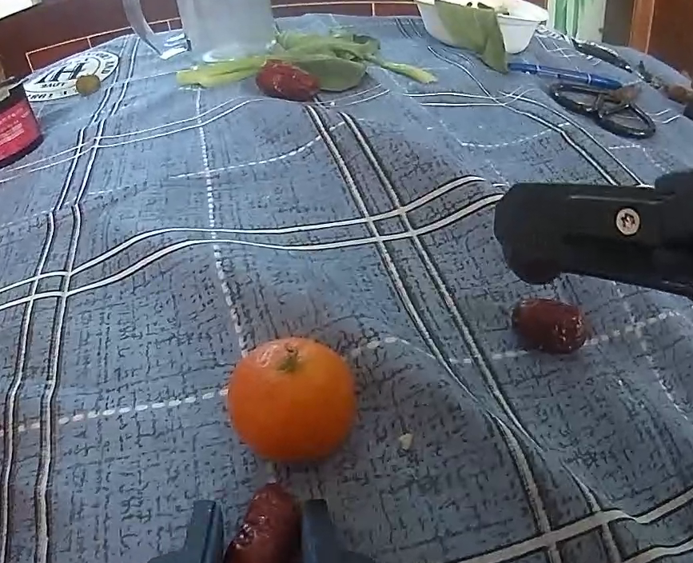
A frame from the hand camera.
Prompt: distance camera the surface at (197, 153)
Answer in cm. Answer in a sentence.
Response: From the viewpoint of this photo, the surface at (197, 153) is 27.9 cm away.

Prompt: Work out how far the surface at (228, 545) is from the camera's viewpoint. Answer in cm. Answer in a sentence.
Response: The surface at (228, 545) appears at a camera distance of 10.7 cm.

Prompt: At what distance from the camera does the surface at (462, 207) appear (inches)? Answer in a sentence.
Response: The surface at (462, 207) is at a depth of 8.5 in.

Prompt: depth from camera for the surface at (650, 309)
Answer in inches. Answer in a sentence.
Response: The surface at (650, 309) lies at roughly 6.8 in from the camera.

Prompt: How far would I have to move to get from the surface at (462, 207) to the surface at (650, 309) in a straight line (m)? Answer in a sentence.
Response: distance from the surface at (462, 207) to the surface at (650, 309) is roughly 0.092 m

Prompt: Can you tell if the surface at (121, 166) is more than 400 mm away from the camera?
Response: No.

